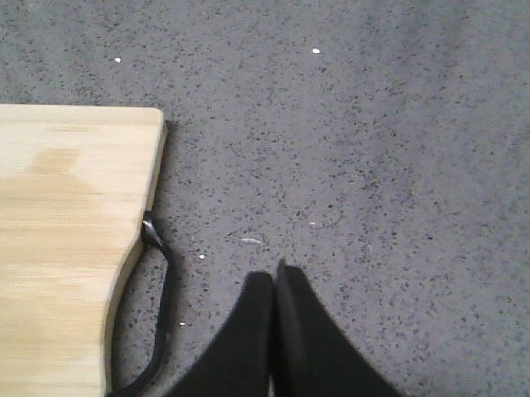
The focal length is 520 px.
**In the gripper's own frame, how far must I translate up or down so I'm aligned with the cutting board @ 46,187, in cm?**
4.4 cm down.

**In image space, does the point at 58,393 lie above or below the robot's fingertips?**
Below.

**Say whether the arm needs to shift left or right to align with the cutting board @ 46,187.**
Left.

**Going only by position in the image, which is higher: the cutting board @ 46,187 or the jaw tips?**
The cutting board @ 46,187.

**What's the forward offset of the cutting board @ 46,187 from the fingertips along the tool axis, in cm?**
About 17.6 cm.

